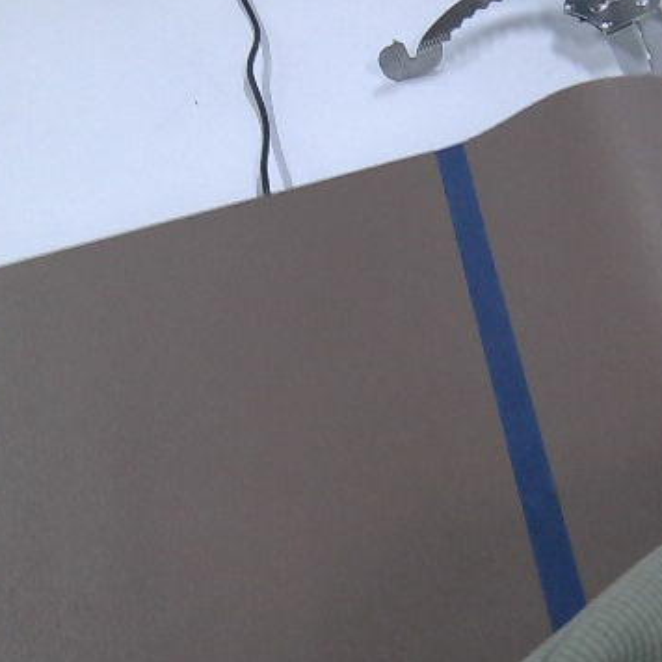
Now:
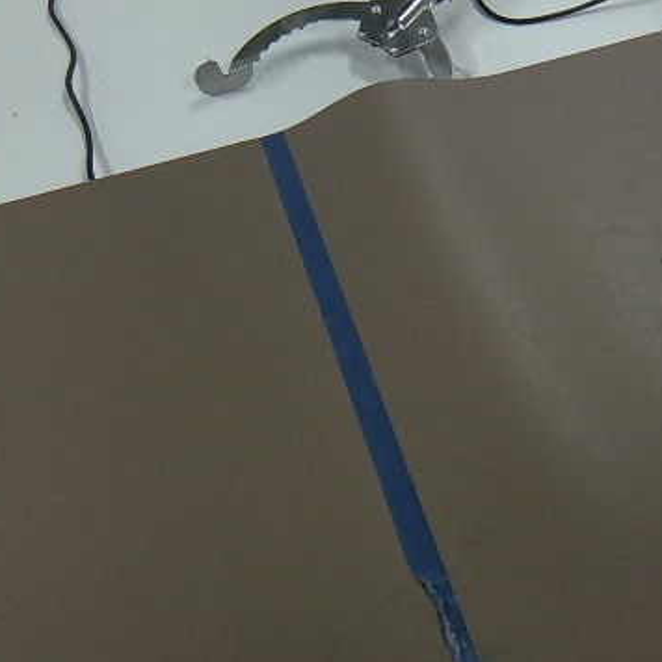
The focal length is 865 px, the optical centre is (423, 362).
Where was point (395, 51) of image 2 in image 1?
[606, 26]
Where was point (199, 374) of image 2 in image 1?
[342, 444]
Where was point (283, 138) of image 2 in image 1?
[462, 152]
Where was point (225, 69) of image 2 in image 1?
[413, 52]
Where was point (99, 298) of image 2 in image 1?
[242, 341]
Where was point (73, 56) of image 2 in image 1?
[257, 37]
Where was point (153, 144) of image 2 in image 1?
[331, 135]
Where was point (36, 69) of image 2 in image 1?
[219, 51]
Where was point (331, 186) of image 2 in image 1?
[514, 215]
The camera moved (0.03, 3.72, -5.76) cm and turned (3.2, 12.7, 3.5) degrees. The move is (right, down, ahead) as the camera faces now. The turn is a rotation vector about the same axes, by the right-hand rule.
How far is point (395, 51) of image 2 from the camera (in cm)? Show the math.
Same point in image 1: (606, 26)
Lens distortion: small
Without the rotation = (606, 26) rotated by (-3.2, -12.7, -3.5) degrees = (392, 82)
Parallax in y = 82 - 51 = 31 px
Pixels from centre = 82 - 362 = -280 px
Depth = (focal length * move down - pixels from centre * move ahead) / parallax = (865 * 3.72 - (-280) * (-5.76)) / 31 = (3217.8 - 1612.8) / 31 = 1605 / 31 = 51.8 cm
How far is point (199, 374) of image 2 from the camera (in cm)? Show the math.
Same point in image 1: (342, 444)
Lens distortion: small
Without the rotation = (342, 444) rotated by (-3.2, -12.7, -3.5) degrees = (147, 509)
Parallax in y = 509 - 374 = 135 px
Pixels from centre = 509 - 362 = 147 px
Depth = (focal length * move down - pixels from centre * move ahead) / parallax = (865 * 3.72 - 147 * (-5.76)) / 135 = (3217.8 - (-846.72)) / 135 = 4064.52 / 135 = 30.1 cm
